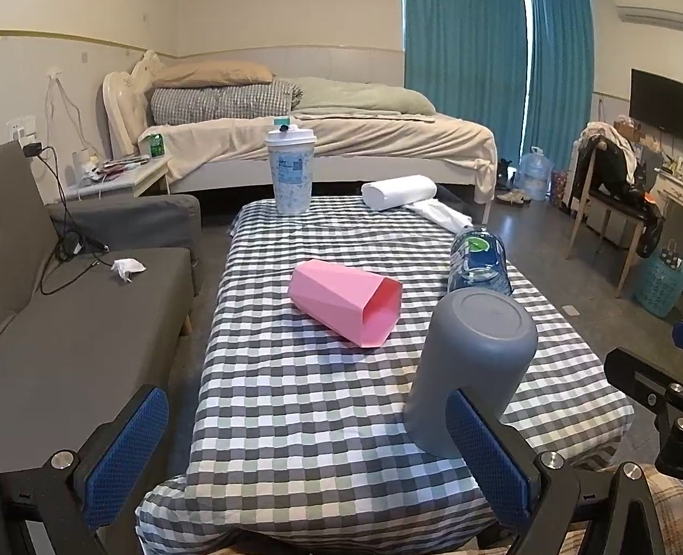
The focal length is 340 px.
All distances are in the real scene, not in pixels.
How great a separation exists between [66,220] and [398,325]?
104.9 centimetres

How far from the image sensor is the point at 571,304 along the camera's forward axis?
1257mm

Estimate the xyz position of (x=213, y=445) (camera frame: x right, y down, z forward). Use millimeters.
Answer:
(-86, 115, 199)

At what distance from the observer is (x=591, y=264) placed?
1.626 meters

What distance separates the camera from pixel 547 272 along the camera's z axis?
4.888 ft

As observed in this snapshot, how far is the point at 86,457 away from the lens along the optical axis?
56 millimetres

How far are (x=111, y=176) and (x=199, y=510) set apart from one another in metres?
1.318

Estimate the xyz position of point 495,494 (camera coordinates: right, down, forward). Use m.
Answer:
(0.042, 0.055, 0.068)

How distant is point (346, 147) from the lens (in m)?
1.611

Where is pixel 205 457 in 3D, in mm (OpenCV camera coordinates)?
(-89, 121, 190)

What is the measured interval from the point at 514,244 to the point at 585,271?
1.515 ft

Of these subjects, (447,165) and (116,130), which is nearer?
(116,130)

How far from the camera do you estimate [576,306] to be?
4.085 ft

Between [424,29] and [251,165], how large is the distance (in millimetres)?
2480

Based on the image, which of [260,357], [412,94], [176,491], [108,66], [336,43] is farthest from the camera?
[336,43]

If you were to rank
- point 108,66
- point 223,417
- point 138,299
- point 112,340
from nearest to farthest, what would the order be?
point 223,417 < point 112,340 < point 138,299 < point 108,66

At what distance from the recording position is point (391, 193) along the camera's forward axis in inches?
23.08

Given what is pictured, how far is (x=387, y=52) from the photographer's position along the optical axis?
8.744 feet

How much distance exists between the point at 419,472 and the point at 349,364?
0.367 feet

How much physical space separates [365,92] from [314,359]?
2.196 meters

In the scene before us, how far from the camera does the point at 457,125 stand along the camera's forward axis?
1.675 metres

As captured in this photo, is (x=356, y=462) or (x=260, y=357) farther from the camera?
(x=260, y=357)

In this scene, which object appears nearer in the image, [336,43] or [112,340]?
[112,340]
